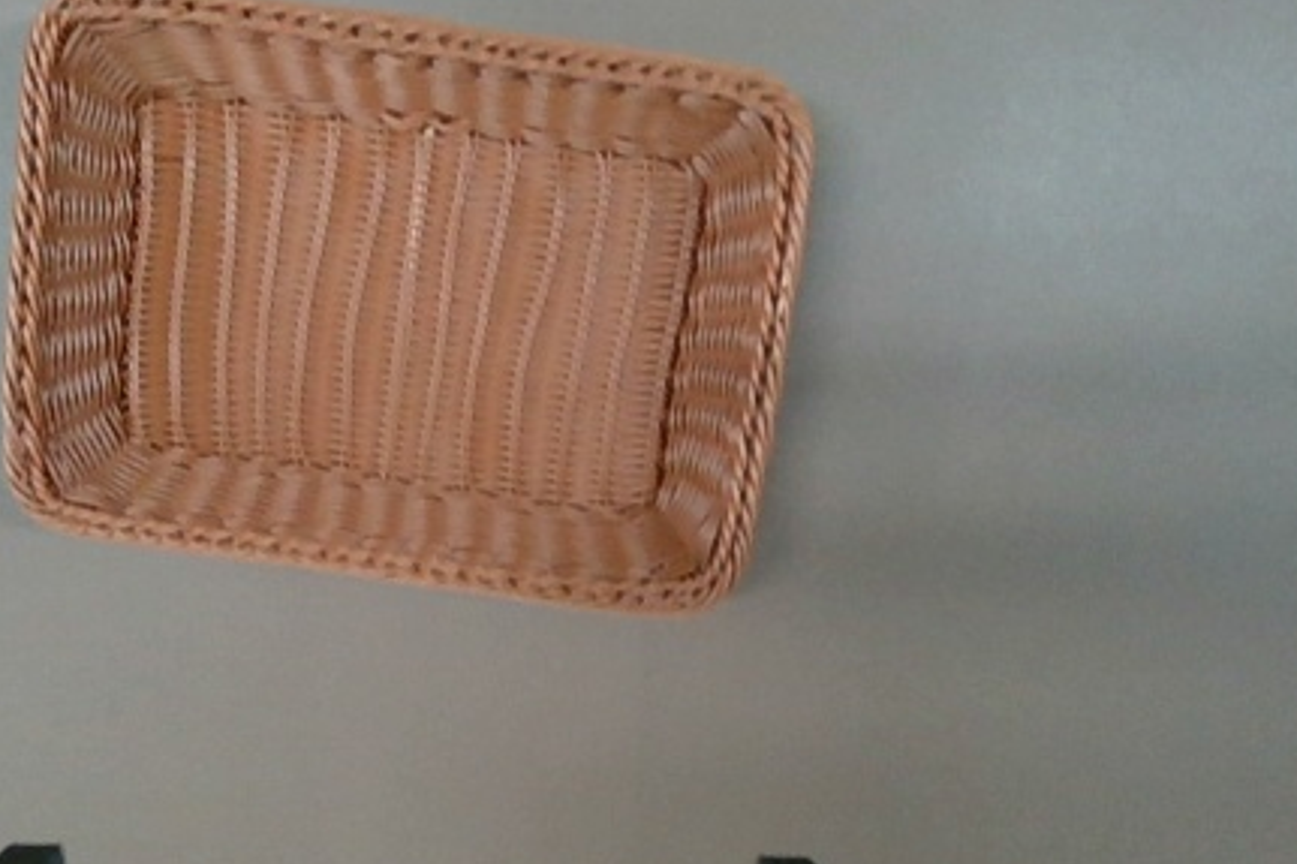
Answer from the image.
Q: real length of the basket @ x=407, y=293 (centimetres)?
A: 34.7 cm
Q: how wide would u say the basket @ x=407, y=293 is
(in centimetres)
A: 24.4 cm
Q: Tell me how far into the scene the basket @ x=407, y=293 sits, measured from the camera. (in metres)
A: 0.576 m
